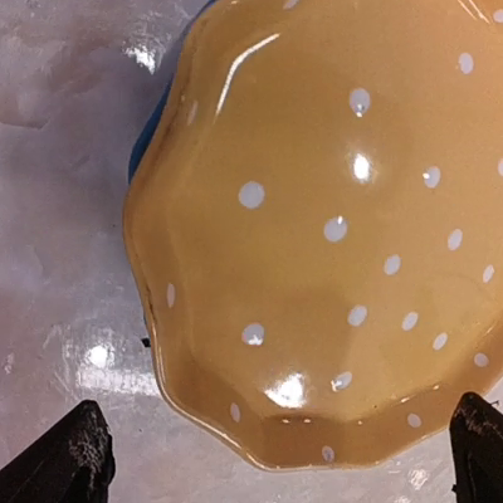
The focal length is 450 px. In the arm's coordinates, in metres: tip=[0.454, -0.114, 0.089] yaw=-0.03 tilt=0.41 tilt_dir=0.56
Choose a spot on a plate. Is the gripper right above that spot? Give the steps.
Plate: pixel (351, 213)
Where the gripper would land: (232, 343)
Gap right in the picture ≈ 0.041 m
Gap up in the picture ≈ 0.036 m
Picture right, in the arm's axes = (cos(yaw), sin(yaw)) = (cos(-0.03), sin(-0.03)) = (1.000, -0.030)
Picture up, in the arm's axes = (-sin(yaw), cos(yaw)) = (0.030, 1.000)
Move = gap right · picture right + gap up · picture up = 0.041 · (1.000, -0.030) + 0.036 · (0.030, 1.000) = (0.042, 0.035) m
New position = tip + move = (0.454, -0.114) + (0.042, 0.035) = (0.496, -0.079) m
Length of the move = √(0.042² + 0.035²) = 0.055 m
Lined up (within 0.02 m)? 0.055 ≥ 0.02, so no
